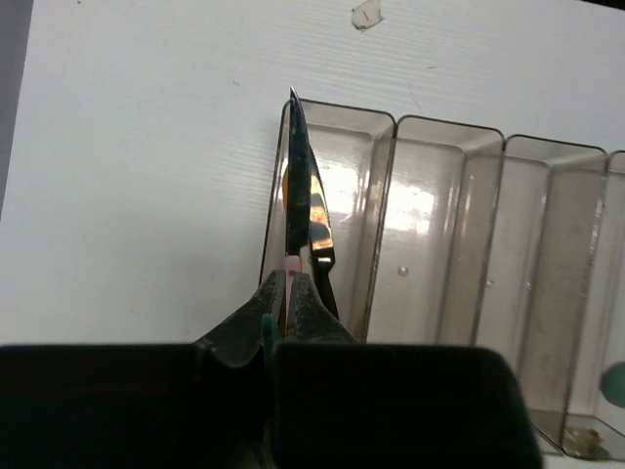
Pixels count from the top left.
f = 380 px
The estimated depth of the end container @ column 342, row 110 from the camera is 10.6 in.
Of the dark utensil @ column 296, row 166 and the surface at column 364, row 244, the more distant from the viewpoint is the surface at column 364, row 244.
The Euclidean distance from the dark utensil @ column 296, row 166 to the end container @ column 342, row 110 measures 2.0 in.
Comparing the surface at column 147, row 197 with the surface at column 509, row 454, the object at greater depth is the surface at column 147, row 197.
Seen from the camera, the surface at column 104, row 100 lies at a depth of 12.3 in.
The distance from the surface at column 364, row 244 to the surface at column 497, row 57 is 7.7 in.
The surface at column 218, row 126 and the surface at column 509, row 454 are 12.6 in apart.
